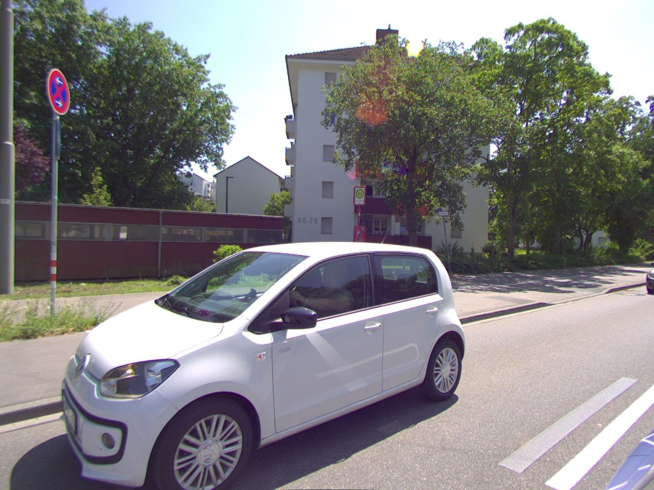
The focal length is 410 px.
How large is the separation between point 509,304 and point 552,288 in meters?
5.09

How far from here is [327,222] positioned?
30.8 meters

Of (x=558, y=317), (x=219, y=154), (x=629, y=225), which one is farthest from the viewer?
(x=219, y=154)

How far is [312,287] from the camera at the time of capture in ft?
14.8

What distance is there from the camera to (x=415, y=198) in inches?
757

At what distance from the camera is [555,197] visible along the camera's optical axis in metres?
23.9

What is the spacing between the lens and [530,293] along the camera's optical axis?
11443mm

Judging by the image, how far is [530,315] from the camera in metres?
8.78

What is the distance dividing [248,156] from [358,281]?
2743 inches

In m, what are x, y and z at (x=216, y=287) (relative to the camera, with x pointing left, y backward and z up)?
(1.05, -3.85, -0.39)

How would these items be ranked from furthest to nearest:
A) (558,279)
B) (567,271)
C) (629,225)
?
(629,225)
(567,271)
(558,279)

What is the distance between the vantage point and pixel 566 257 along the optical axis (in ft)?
79.5

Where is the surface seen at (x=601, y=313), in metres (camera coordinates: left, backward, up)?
(-6.13, -9.04, -1.48)

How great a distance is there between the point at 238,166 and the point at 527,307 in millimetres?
65638

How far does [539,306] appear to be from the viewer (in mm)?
9912

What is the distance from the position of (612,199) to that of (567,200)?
43.3ft

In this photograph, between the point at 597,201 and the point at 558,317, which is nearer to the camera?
the point at 558,317

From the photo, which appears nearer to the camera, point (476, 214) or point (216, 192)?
point (476, 214)

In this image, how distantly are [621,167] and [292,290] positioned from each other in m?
30.4

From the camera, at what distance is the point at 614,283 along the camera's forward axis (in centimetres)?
1526

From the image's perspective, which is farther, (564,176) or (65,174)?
(65,174)

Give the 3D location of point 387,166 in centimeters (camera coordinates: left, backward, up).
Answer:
(-308, -2063, 387)

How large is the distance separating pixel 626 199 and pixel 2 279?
38.2m
